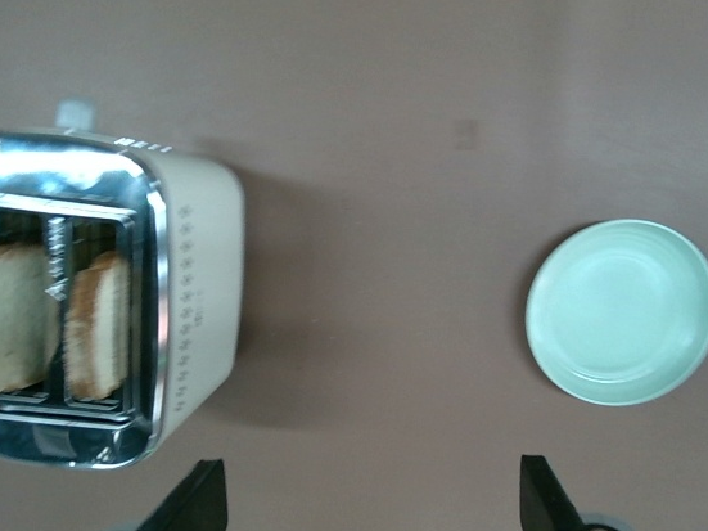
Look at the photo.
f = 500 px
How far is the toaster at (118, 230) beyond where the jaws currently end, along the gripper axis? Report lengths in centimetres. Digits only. 18.6
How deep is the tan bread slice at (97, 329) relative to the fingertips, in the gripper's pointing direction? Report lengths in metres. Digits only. 0.157
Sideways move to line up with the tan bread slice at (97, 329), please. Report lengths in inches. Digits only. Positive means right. -7.5
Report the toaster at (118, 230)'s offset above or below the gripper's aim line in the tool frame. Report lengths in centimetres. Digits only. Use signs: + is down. -8.1
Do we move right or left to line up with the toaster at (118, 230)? left
